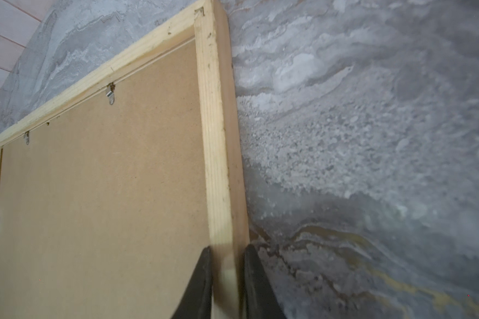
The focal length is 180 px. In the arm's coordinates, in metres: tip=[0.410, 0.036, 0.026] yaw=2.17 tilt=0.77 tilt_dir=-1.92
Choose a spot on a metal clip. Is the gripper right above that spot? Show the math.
Metal clip: at (110, 92)
Spot straight below the gripper: (225, 256)
Gap right in the image ≈ -0.120 m
Gap up in the image ≈ 0.111 m
Image right, in the arm's axes = (cos(yaw), sin(yaw)) = (cos(2.17), sin(2.17)) = (-0.564, 0.826)
Image up, in the arm's axes = (-sin(yaw), cos(yaw)) = (-0.826, -0.564)
Move = gap right * image right + gap up * image up = -0.120 * (-0.564, 0.826) + 0.111 * (-0.826, -0.564) = (-0.024, -0.162) m
Goal = tip + move = (0.410, 0.036) + (-0.024, -0.162) = (0.386, -0.126) m
Distance to move = sqrt((-0.024)^2 + (-0.162)^2) = 0.164 m
Lined up (within 0.02 m)? 0.164 >= 0.02, so no
